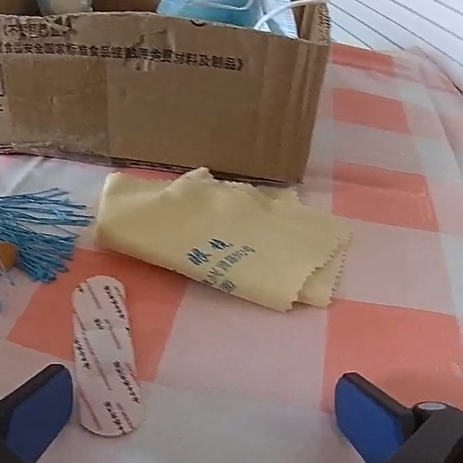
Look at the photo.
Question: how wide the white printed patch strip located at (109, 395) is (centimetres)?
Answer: 2.0 cm

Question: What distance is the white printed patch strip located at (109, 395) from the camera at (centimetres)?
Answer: 16.0 cm

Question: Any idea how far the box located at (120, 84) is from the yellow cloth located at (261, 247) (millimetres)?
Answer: 100 mm

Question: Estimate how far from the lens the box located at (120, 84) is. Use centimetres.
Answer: 22.6 cm

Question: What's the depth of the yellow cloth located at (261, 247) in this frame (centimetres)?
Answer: 21.2 cm

